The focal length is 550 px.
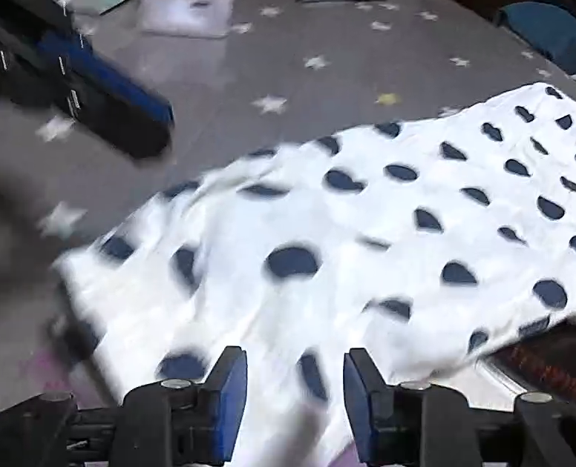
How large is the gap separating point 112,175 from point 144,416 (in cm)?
25.6

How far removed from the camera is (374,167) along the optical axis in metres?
0.35

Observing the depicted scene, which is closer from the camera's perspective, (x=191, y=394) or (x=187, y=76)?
(x=191, y=394)

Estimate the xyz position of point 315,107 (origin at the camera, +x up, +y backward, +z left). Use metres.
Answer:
(0.098, -0.422, -0.021)

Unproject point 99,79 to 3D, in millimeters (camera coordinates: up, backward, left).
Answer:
(49, -166, 61)

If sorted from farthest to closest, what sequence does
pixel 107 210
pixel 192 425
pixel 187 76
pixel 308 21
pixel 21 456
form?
pixel 308 21, pixel 187 76, pixel 107 210, pixel 192 425, pixel 21 456

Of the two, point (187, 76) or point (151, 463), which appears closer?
point (151, 463)

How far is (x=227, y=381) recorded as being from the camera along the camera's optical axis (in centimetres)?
11.3

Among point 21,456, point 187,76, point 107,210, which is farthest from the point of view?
point 187,76

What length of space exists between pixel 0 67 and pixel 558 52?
1543 mm

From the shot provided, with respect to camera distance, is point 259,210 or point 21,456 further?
point 259,210

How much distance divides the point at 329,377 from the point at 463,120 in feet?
0.92

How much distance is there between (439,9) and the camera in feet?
2.32

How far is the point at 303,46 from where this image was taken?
505mm

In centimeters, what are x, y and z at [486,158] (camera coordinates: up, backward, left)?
(5.6, -39.4, -14.8)

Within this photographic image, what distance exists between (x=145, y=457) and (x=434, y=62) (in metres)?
0.55

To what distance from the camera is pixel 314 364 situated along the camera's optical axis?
216 mm

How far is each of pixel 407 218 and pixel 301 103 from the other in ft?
0.50

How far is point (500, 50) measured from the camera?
633 millimetres

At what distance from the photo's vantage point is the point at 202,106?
391 mm

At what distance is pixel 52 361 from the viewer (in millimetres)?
221

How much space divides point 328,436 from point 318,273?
7.3cm

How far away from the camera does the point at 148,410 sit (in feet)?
0.29
